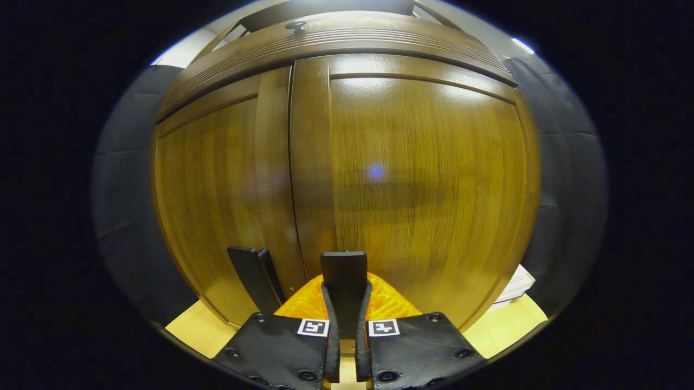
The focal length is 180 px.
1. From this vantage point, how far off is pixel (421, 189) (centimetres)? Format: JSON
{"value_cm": 12.2}
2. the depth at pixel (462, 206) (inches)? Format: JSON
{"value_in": 4.9}
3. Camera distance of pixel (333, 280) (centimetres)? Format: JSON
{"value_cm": 10.5}
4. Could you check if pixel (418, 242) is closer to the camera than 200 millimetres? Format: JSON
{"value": true}
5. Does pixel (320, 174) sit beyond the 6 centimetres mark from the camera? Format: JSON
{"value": true}
